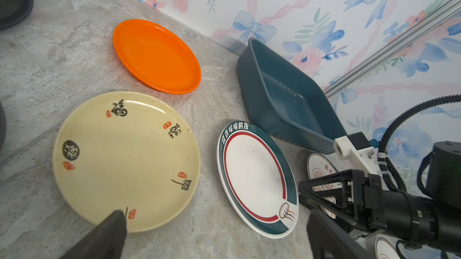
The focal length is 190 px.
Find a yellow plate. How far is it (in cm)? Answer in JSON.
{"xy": [126, 159], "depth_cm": 21.5}
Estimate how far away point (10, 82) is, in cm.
18.7
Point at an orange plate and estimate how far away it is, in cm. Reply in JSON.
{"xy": [152, 52], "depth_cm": 33.1}
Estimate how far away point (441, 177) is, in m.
0.23
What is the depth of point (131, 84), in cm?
27.4
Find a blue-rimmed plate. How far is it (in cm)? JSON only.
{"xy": [256, 175], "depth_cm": 33.1}
